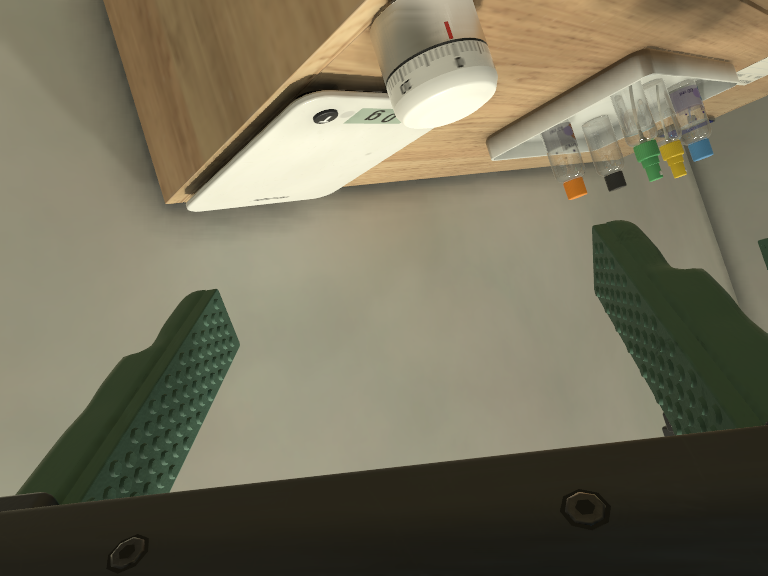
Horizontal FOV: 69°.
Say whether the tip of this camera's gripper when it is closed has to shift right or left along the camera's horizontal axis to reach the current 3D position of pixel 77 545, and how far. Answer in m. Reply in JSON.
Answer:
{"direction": "left", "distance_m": 0.041}

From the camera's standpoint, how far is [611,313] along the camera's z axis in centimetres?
13.2

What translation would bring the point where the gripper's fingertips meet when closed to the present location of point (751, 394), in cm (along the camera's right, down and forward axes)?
(4.8, 1.5, -7.3)

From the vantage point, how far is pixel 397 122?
0.444 m

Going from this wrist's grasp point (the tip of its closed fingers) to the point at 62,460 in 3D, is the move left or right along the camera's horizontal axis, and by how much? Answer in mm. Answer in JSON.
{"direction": "left", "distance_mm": 63}

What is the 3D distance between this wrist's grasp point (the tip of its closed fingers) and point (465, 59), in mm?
188

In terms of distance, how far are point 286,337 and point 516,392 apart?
385 millimetres

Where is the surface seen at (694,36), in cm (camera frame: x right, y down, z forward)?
(29.5, -23.9, 52.7)

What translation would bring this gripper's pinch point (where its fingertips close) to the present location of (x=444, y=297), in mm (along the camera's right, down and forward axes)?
(78, 13, 608)

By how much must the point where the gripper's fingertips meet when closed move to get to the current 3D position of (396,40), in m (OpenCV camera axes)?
(0.002, -0.134, 0.147)

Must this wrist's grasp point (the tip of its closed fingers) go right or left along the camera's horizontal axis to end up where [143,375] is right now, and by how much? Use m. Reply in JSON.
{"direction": "left", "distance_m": 0.057}

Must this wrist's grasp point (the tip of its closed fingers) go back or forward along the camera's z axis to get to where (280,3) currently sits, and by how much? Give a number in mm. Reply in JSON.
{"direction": "forward", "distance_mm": 192}

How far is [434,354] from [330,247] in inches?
7.80

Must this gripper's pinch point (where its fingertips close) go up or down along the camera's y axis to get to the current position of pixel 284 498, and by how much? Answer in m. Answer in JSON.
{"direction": "down", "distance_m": 0.024}

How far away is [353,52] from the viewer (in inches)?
13.58

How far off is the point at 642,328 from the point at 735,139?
1625mm

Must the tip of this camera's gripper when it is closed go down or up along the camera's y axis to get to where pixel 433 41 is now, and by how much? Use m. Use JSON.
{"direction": "up", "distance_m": 0.130}

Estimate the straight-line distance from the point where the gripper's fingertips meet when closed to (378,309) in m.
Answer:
0.527

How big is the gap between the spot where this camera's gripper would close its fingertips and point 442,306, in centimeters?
60.6

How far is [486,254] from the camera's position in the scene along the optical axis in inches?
33.20
